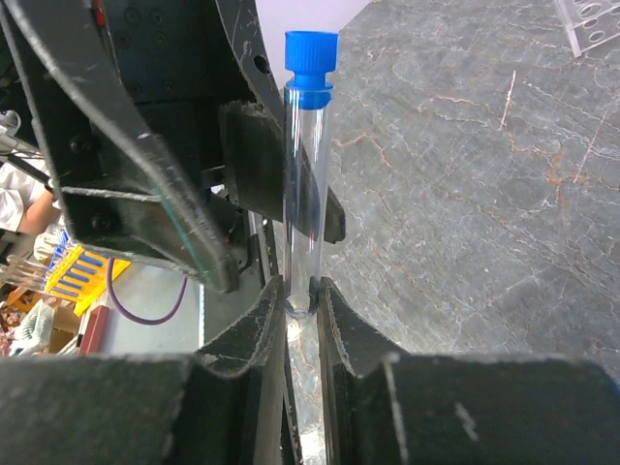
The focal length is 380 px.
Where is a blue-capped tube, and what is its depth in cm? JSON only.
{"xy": [311, 52], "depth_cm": 8.5}
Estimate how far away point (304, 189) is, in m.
0.10
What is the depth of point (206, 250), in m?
0.11
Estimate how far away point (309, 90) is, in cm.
8.9
